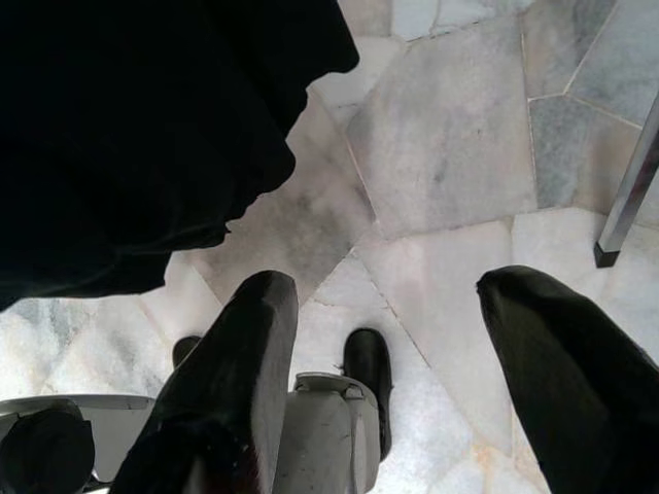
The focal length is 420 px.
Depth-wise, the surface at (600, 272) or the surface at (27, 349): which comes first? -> The surface at (600, 272)
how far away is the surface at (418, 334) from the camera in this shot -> About 63.4 centimetres
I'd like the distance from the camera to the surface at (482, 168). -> About 63.3 centimetres
